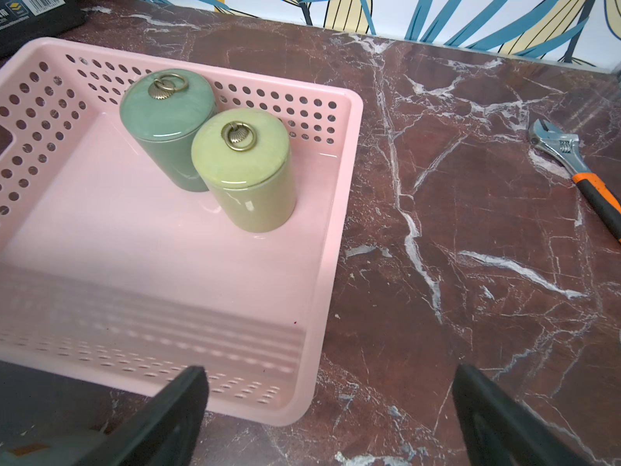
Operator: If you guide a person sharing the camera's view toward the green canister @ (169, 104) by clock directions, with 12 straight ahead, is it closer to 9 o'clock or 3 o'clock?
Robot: 9 o'clock
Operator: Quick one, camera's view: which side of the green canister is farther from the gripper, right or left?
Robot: left
